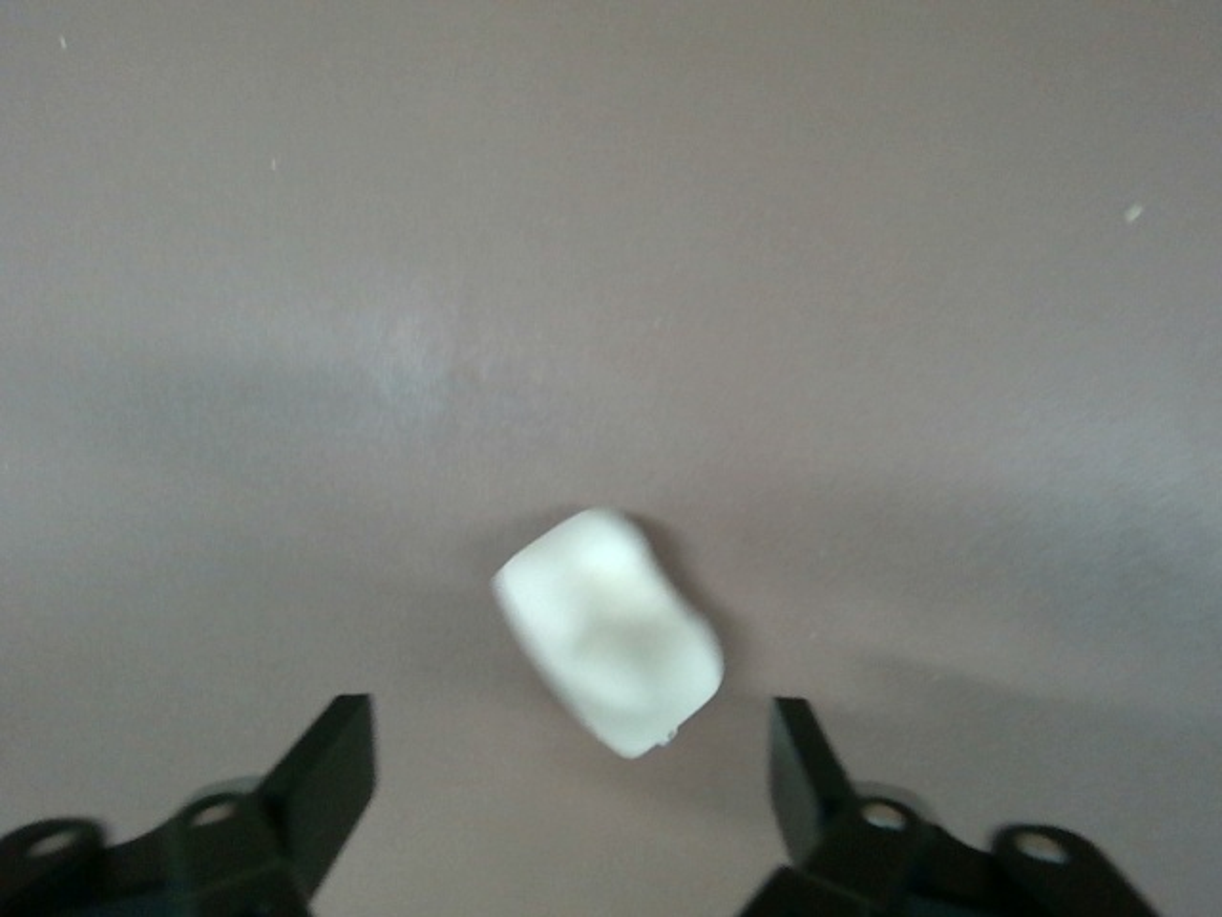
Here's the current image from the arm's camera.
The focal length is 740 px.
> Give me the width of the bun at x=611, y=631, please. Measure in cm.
4.9 cm
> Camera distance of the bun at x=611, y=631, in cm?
21.9 cm
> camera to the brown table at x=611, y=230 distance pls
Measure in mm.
222 mm
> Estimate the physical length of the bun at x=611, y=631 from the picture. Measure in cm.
6.9 cm
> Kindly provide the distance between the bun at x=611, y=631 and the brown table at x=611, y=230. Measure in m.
0.120 m
